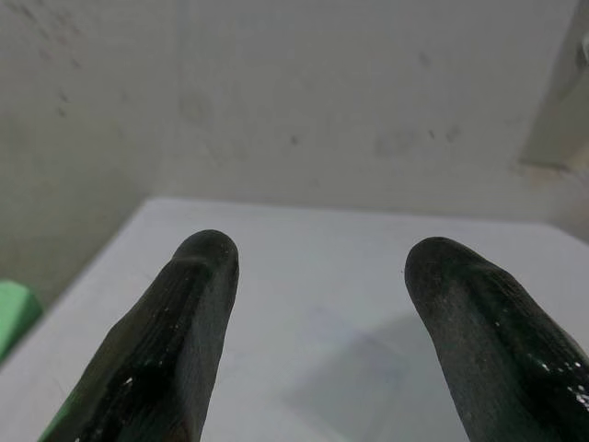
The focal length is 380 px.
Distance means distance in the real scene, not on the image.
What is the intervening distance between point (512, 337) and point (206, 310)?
0.177ft

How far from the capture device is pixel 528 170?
2.823ft

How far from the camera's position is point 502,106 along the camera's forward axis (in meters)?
0.82

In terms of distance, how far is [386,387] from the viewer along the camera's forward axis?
0.29 metres

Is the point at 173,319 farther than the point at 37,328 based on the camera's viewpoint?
No

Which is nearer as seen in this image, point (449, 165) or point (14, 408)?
point (14, 408)

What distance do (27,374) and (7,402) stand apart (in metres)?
0.02

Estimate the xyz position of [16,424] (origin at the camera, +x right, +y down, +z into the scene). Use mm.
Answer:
(-169, 122, 223)

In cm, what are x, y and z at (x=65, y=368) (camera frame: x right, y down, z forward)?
(-16.7, 10.6, 26.7)

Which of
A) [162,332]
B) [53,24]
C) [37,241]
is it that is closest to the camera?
[162,332]

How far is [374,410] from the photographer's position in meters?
0.27

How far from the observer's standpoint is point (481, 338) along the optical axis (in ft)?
0.22

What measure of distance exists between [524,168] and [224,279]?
3.123 feet

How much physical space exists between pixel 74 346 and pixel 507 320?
31.8 cm

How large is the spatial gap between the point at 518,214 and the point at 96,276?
888 mm

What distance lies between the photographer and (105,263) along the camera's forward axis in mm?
417

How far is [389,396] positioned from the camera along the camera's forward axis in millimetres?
281

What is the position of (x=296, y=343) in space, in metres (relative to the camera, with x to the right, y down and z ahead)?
(-0.001, 0.107, 0.326)

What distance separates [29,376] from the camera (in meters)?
0.26

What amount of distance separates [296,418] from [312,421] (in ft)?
0.04

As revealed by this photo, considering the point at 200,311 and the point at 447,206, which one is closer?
the point at 200,311

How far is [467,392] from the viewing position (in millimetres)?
74

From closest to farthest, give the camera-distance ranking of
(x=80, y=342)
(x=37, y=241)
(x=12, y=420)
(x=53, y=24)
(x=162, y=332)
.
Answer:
(x=162, y=332) → (x=12, y=420) → (x=80, y=342) → (x=53, y=24) → (x=37, y=241)
